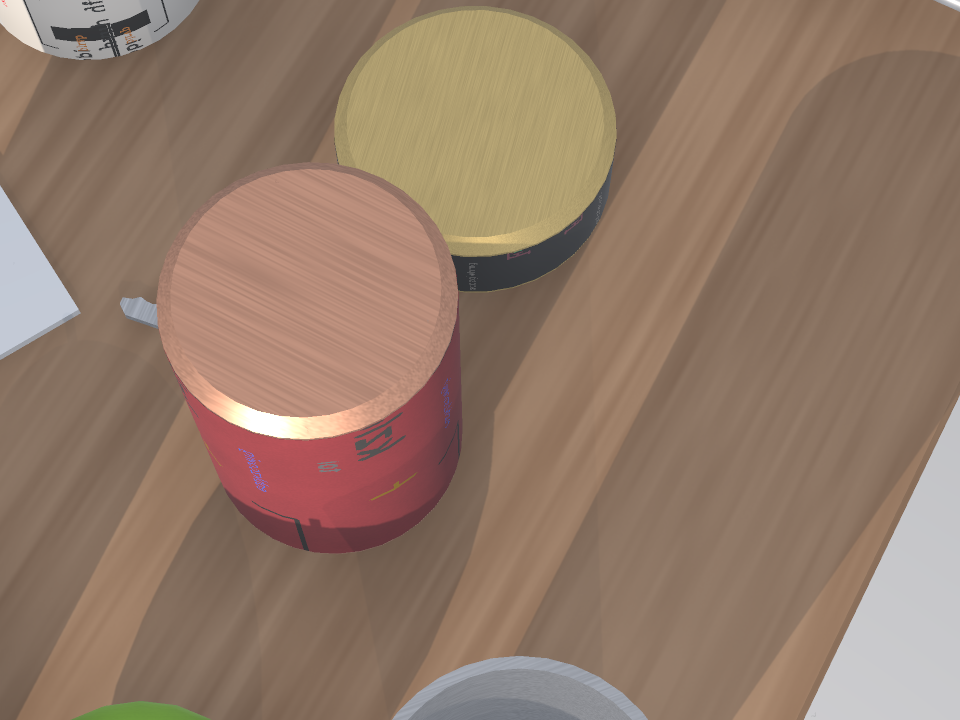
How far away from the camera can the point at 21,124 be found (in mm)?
590

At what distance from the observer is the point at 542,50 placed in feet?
1.83

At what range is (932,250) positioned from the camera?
0.57 metres

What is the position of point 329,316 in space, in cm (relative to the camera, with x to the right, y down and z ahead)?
(-3.6, -1.1, 44.6)

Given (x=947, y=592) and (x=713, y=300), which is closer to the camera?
(x=713, y=300)

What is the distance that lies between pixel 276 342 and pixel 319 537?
9.2 cm

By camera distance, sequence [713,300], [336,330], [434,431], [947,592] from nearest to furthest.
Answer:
[336,330] → [434,431] → [713,300] → [947,592]

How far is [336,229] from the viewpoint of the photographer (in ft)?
1.49

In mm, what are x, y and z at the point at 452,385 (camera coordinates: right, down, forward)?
(-7, 7, 476)

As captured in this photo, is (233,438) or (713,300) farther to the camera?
(713,300)

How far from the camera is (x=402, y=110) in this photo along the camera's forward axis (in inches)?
21.72

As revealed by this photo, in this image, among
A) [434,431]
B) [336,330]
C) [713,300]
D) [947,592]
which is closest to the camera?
[336,330]

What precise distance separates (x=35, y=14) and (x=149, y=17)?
3.5 cm

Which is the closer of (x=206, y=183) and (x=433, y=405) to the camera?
(x=433, y=405)

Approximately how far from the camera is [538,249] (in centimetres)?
54.5

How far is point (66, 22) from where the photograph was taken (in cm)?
57.1

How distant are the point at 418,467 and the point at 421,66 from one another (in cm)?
13.4

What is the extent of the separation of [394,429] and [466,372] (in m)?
0.11

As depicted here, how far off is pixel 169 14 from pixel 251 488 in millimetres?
177

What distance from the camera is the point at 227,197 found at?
1.501ft

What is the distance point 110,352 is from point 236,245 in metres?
0.12

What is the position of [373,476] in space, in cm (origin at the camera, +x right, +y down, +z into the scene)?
(-2.7, 3.0, 47.5)

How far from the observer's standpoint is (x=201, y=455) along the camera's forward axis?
549 millimetres
